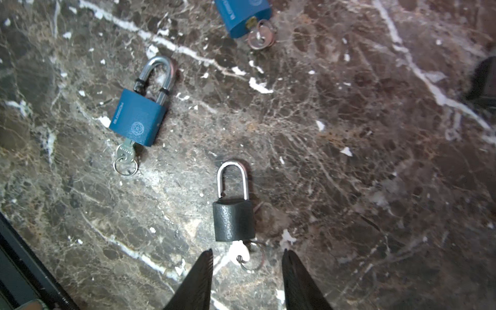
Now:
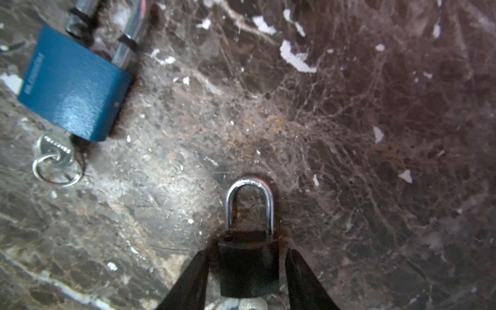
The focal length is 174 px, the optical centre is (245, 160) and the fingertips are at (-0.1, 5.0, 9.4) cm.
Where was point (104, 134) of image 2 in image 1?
[151, 142]
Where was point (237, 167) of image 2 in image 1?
[229, 156]
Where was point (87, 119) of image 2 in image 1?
[143, 133]
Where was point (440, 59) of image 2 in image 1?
[353, 73]
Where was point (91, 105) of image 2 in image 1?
[145, 125]
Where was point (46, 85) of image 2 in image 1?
[123, 117]
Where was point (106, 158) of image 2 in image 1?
[151, 158]
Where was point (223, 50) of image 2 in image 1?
[216, 88]
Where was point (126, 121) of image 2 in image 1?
[163, 134]
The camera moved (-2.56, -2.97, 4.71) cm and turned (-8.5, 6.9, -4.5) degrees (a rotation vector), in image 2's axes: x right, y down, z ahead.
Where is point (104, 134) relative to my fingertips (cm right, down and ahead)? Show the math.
Same point in image 1: (151, 142)
Lens distortion: small
With the camera's turn undone = (151, 142) rotated by (8.5, -6.9, 4.5) degrees = (121, 104)
Parallax in y = 104 - 134 = -30 px
Pixels from centre = 104 - 160 = -56 px
Depth = (focal length · move down - pixels from centre · move ahead) / parallax = (174 · (-2.97) - (-56) · 4.71) / (-30) = (-516.78 - (-263.76)) / (-30) = -253.02 / (-30) = 8.4 cm
Right of the camera = (x - centre x) · depth / focal length = (104 - 245) · 8.4 / 174 = -6.8 cm
Down from the camera = (y - centre y) · depth / focal length = (134 - 160) · 8.4 / 174 = -1.3 cm
Offset = (right, down, depth) - fingertips = (-6.8, -1.3, 8.4) - (-0.1, 5.0, 9.4) = (-6.7, -6.3, -1.0) cm
Would closing now pinch that exact spot? no
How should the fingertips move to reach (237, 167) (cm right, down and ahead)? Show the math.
Same point in image 1: (229, 156)
Lens distortion: small
With the camera's turn undone = (229, 156) rotated by (8.5, -6.9, 4.5) degrees = (209, 127)
Parallax in y = 127 - 167 = -40 px
Pixels from centre = 127 - 160 = -33 px
Depth = (focal length · move down - pixels from centre · move ahead) / parallax = (174 · (-2.97) - (-33) · 4.71) / (-40) = (-516.78 - (-155.43)) / (-40) = -361.35 / (-40) = 9.0 cm
Right of the camera = (x - centre x) · depth / focal length = (237 - 245) · 9.0 / 174 = -0.4 cm
Down from the camera = (y - centre y) · depth / focal length = (167 - 160) · 9.0 / 174 = 0.4 cm
Offset = (right, down, depth) - fingertips = (-0.4, 0.4, 9.0) - (-0.1, 5.0, 9.4) = (-0.3, -4.6, -0.4) cm
Would closing now pinch that exact spot? no
